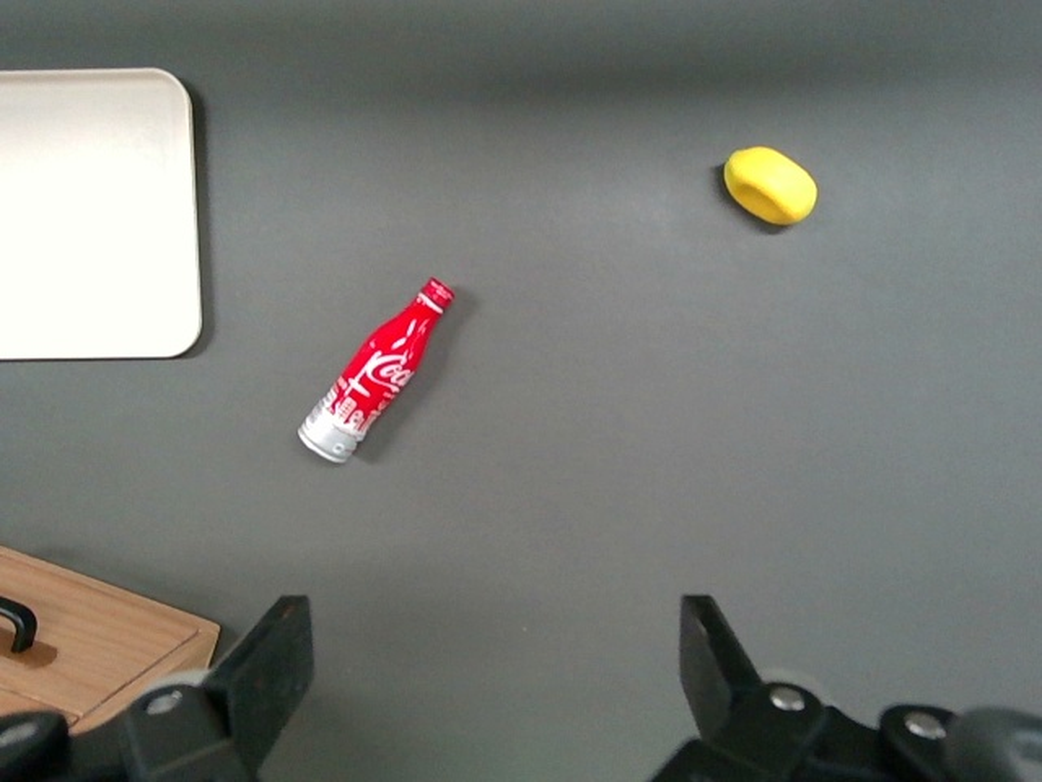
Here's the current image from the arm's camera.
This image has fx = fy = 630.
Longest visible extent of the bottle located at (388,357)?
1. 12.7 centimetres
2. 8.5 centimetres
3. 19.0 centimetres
3.
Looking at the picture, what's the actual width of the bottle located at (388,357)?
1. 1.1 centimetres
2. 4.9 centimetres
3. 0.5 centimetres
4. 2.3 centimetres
2.
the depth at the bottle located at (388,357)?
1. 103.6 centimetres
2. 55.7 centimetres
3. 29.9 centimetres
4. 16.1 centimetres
2.
